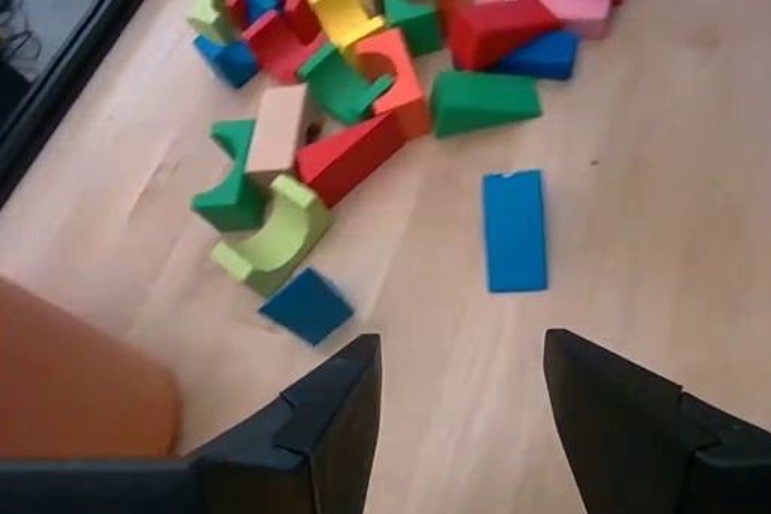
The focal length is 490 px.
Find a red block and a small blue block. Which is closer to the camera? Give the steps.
Red block: at (340, 158), depth ~ 26.7 cm
Small blue block: at (307, 307), depth ~ 23.0 cm
Comparison: 23.0 < 26.7
Answer: small blue block
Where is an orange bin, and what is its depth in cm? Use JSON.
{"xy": [45, 391], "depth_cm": 17.3}
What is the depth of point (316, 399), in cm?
7.4
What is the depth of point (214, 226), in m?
0.29
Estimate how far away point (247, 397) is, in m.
0.25
